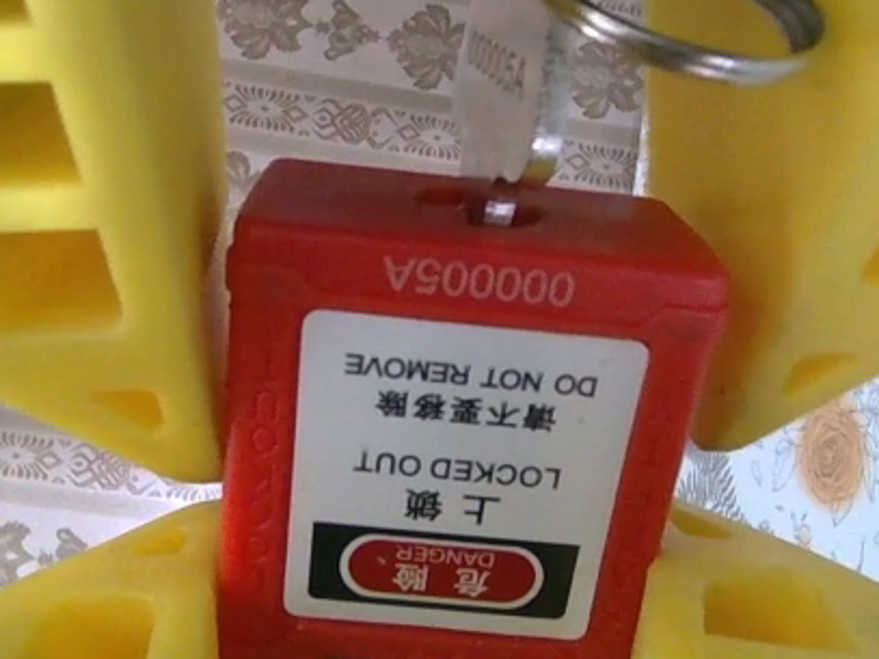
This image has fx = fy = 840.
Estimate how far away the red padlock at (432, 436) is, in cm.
6.7
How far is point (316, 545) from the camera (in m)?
0.069
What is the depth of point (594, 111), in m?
0.669
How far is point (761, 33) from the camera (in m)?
0.065
